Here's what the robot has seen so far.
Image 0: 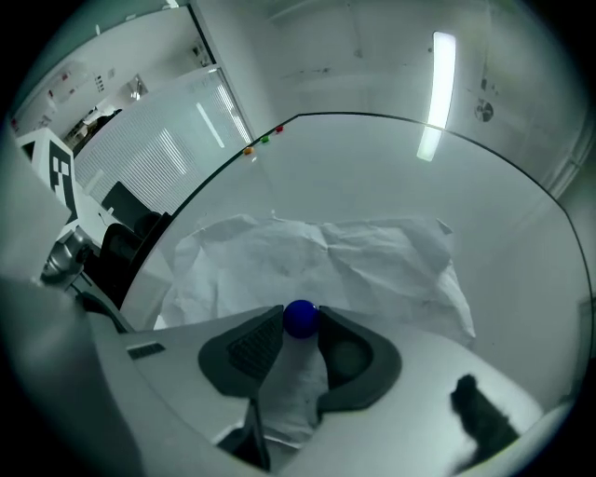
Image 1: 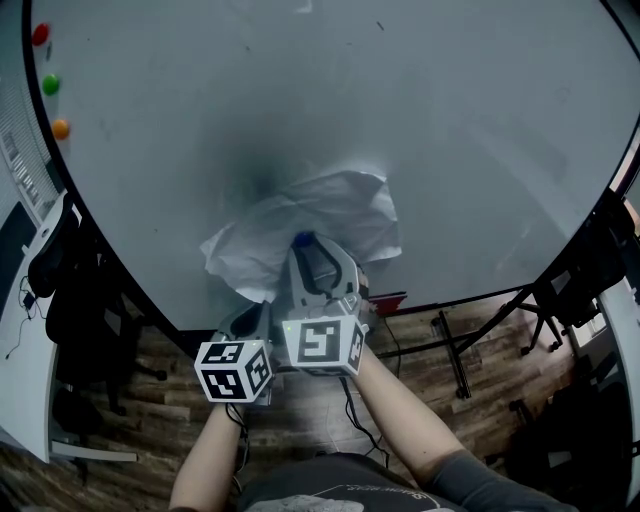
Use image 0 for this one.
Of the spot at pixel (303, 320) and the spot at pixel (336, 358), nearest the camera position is the spot at pixel (336, 358).
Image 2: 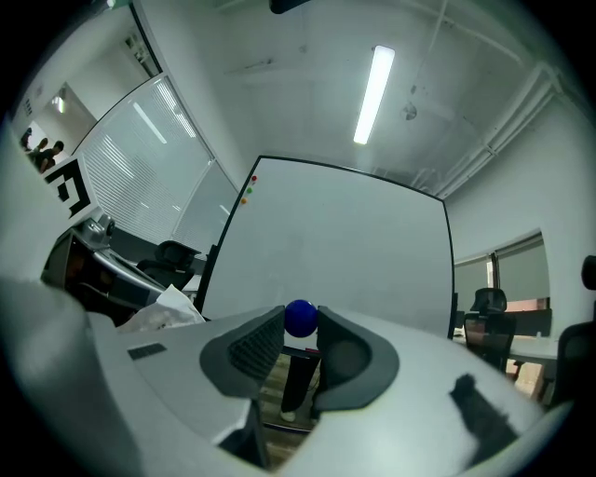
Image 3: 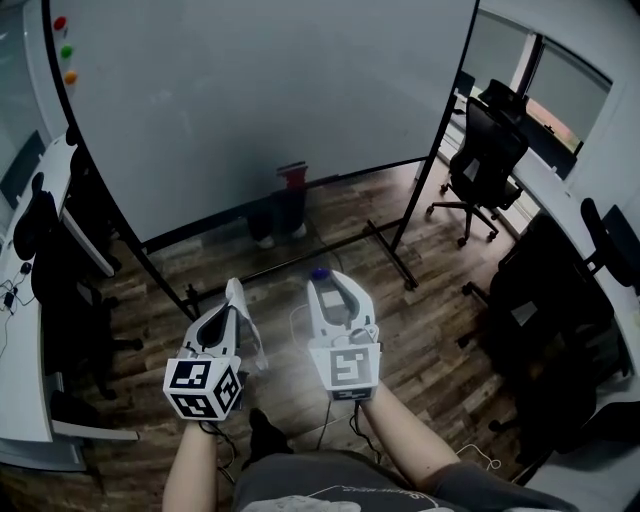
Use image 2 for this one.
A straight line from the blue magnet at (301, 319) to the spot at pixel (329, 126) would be 2.748 m long.
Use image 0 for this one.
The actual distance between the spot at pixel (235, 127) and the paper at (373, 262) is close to 1.963 m.
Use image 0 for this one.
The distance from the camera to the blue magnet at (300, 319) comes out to 0.105 m.
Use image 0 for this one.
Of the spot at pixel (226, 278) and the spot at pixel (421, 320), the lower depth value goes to the spot at pixel (421, 320).
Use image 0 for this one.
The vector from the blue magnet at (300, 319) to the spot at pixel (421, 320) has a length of 0.095 m.
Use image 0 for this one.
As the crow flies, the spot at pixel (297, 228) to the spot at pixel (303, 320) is 0.089 m.
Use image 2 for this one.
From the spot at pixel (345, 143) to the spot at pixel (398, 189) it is 2.128 m.
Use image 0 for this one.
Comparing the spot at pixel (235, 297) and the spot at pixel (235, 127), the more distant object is the spot at pixel (235, 127).
